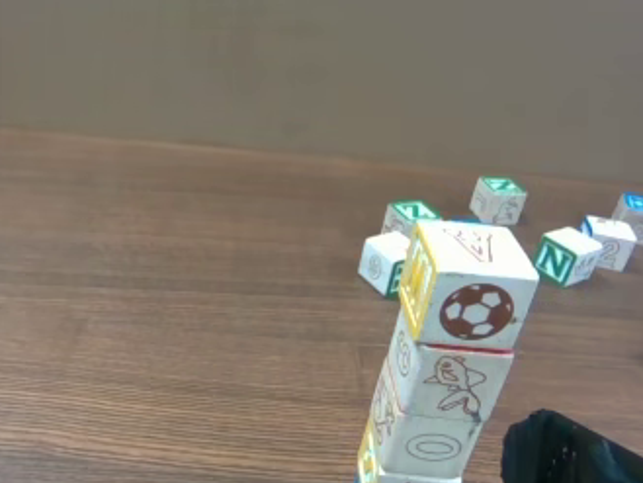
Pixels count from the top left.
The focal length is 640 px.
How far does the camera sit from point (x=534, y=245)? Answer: 21.2 in
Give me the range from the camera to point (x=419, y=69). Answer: 23.5 in
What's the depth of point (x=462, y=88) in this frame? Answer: 24.1 in
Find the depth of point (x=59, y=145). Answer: 22.1 in
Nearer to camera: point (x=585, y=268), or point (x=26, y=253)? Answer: point (x=26, y=253)
